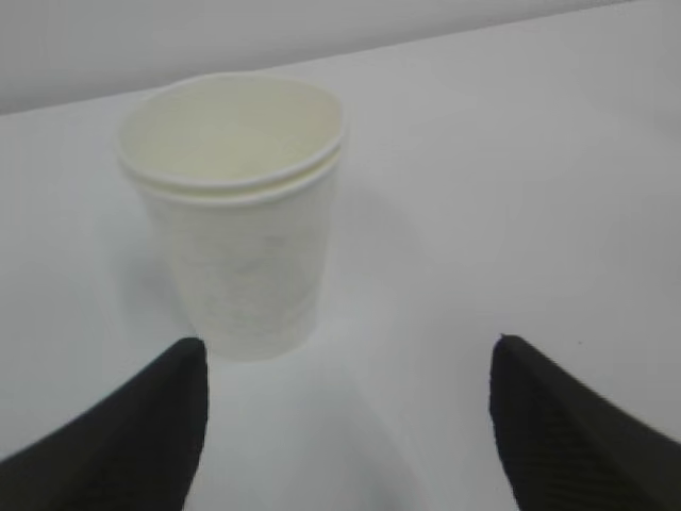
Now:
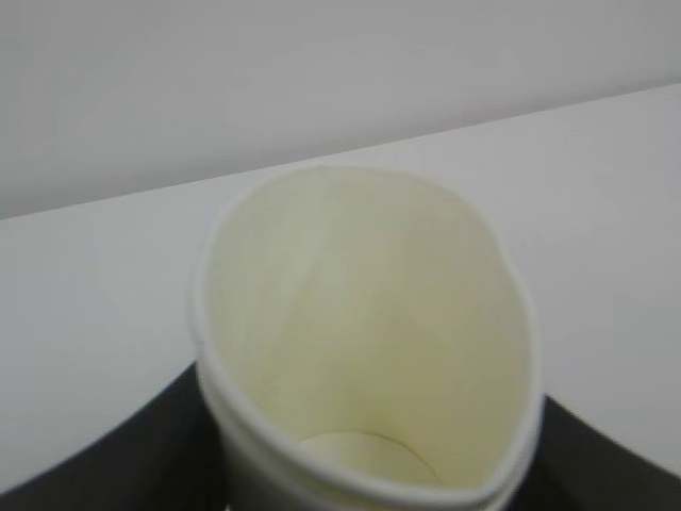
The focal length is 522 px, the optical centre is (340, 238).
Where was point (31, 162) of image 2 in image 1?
[44, 69]
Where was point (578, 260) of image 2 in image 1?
[459, 149]
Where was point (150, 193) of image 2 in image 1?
[141, 97]
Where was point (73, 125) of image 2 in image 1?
[76, 39]
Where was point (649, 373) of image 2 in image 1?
[480, 215]
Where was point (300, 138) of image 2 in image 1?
[263, 54]
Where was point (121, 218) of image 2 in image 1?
[120, 116]
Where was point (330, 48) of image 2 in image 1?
out of view
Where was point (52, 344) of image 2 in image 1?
[84, 197]
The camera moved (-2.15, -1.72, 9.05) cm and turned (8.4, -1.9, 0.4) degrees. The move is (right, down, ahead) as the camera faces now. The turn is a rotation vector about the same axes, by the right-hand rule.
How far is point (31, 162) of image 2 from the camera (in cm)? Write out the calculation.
Match in image 1: (44, 69)
Lens distortion: small
Corrected for the turn = (44, 69) rotated by (-8.4, 1.9, -0.4) degrees = (75, 154)
Parallax in x = 75 − 31 = 44 px
Pixels from centre = 75 − 340 = -265 px
Depth = (focal length × move right − pixels from centre × move ahead) / parallax = (522 × (-2.15) − (-265) × 9.05) / 44 = (-1122.3 − (-2398.25)) / 44 = 1275.95 / 44 = 29.0 cm
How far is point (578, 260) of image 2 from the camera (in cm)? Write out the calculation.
Match in image 1: (459, 149)
Lens distortion: small
Corrected for the turn = (459, 149) rotated by (-8.4, 1.9, -0.4) degrees = (475, 225)
Parallax in x = 475 − 578 = -103 px
Pixels from centre = 475 − 340 = 135 px
Depth = (focal length × move right − pixels from centre × move ahead) / parallax = (522 × (-2.15) − 135 × 9.05) / (-103) = (-1122.3 − 1221.75) / (-103) = -2344.05 / (-103) = 22.8 cm
